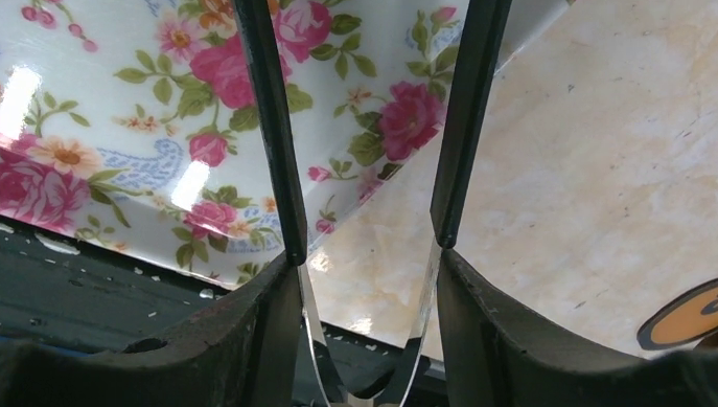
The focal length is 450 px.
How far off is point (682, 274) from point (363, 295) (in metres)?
0.197

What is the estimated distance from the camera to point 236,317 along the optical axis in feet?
0.290

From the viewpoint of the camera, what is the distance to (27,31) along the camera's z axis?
0.380 feet

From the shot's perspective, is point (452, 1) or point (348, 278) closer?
point (452, 1)

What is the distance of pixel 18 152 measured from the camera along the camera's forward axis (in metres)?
0.139

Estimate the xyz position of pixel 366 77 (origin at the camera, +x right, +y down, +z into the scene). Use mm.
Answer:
(2, -39, 139)

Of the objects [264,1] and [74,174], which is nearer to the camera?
[264,1]

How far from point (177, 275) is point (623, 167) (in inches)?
7.67

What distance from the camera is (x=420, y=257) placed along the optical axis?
20.9 centimetres

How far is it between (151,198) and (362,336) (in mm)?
137

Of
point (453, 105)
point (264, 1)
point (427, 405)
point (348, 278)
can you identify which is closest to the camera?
point (264, 1)

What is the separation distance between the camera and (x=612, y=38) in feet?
0.477

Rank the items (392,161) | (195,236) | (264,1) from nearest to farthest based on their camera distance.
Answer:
(264,1) < (392,161) < (195,236)

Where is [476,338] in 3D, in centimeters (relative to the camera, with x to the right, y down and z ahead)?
(2.3, 2.6, 8.8)

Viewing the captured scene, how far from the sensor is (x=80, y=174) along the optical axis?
5.81 inches

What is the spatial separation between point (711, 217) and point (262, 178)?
229 mm

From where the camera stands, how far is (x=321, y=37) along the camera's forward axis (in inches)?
5.04

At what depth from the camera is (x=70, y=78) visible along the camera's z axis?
0.126 metres

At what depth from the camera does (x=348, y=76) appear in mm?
138

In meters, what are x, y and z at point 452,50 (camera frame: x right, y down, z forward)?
(0.028, -0.046, 0.134)

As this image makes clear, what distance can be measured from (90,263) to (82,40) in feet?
0.301

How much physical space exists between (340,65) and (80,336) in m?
0.167

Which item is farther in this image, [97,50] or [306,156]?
[306,156]
